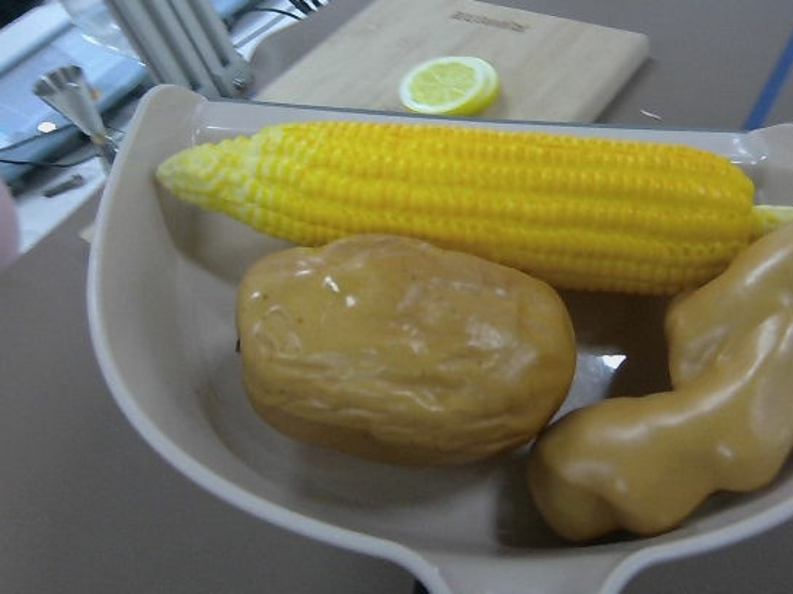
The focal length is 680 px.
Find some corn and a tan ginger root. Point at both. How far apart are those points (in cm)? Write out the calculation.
Corn: pixel (597, 214), depth ~ 18.2 cm
Tan ginger root: pixel (629, 463), depth ~ 14.8 cm
Gap in the image plane ~ 5.6 cm
Depth gap = 18.2 - 14.8 = 3.4 cm
Distance = sqrt(gap in the image plane**2 + depth gap**2) = sqrt(5.6**2 + 3.4**2) = 6.6 cm
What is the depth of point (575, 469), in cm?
15.2
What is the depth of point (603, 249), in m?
0.184
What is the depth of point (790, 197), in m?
0.223
